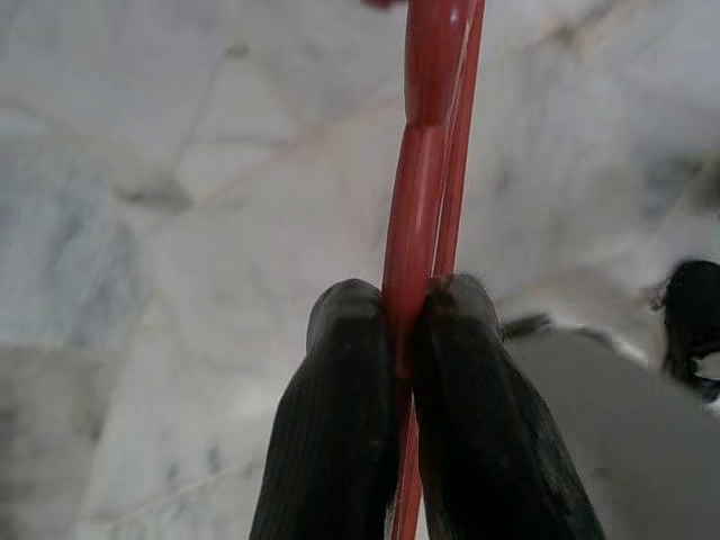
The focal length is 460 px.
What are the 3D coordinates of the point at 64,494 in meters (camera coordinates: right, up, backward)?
(-0.519, -0.388, -0.782)

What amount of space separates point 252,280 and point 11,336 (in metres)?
0.437

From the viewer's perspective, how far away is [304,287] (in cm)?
66.3

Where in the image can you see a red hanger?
(425, 168)

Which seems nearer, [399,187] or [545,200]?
[399,187]

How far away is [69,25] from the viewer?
2.678ft

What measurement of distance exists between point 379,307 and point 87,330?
78.1 centimetres

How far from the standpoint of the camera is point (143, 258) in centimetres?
68.9

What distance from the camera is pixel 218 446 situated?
69.0cm

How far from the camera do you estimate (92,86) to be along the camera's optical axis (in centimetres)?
78.1

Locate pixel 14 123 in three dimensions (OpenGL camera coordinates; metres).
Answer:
(-0.620, 0.256, -0.800)

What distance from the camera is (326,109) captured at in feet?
2.117

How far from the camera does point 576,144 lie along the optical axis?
0.616 m

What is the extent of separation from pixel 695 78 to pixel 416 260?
0.715 metres

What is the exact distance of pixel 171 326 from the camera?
27.14 inches

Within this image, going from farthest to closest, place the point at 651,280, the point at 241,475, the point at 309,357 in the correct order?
the point at 241,475 > the point at 651,280 > the point at 309,357

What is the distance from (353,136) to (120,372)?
51.4cm
